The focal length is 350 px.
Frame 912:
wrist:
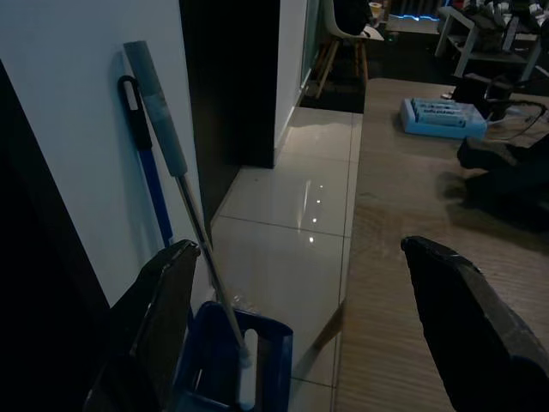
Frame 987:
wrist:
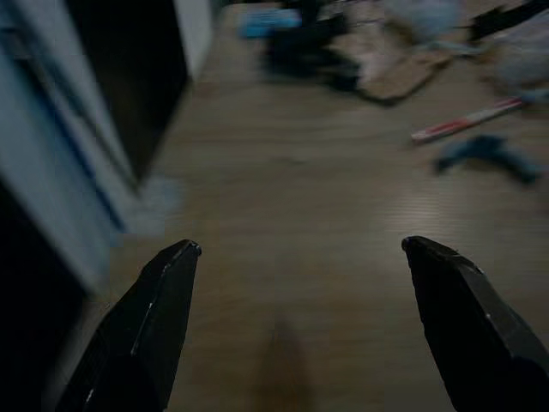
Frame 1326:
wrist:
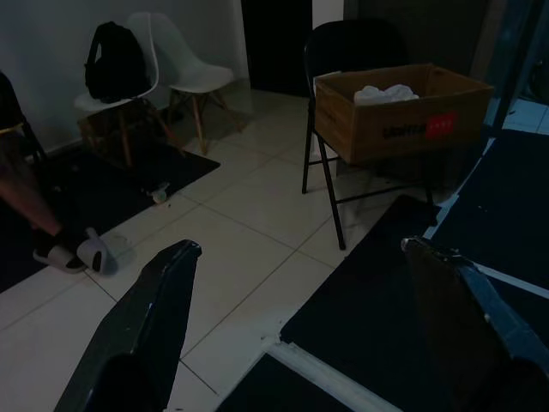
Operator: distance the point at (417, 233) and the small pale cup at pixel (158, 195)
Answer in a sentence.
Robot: The point at (417, 233) and the small pale cup at pixel (158, 195) sit about 1094 mm from each other.
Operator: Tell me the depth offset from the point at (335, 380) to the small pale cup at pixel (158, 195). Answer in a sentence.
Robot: Subtracting the depth of the point at (335, 380) from that of the small pale cup at pixel (158, 195) gives 653 mm.
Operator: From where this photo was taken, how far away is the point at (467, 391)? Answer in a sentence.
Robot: The point at (467, 391) appears at a camera distance of 74 mm.
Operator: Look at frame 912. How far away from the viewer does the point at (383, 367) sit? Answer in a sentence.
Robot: The point at (383, 367) appears at a camera distance of 175 mm.
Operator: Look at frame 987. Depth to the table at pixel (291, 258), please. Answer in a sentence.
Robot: The scene depth at the table at pixel (291, 258) is 202 mm.
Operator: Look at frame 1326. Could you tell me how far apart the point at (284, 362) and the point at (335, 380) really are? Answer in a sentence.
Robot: The point at (284, 362) and the point at (335, 380) are 144 mm apart.
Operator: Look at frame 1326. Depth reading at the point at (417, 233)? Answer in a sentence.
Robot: Measured from the camera, the point at (417, 233) is 1311 mm away.
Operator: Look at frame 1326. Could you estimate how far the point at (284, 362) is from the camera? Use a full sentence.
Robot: The distance from the camera to the point at (284, 362) comes out to 965 mm.
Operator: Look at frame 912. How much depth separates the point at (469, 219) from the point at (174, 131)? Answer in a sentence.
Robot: The extra depth of the point at (174, 131) over the point at (469, 219) is 235 mm.
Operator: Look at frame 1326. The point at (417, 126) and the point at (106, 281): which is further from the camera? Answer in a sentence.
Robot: Measured from the camera, the farther of the point at (417, 126) and the point at (106, 281) is the point at (106, 281).
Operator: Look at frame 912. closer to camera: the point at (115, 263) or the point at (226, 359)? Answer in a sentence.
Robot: The nearer to the camera, of the point at (115, 263) and the point at (226, 359), is the point at (115, 263).
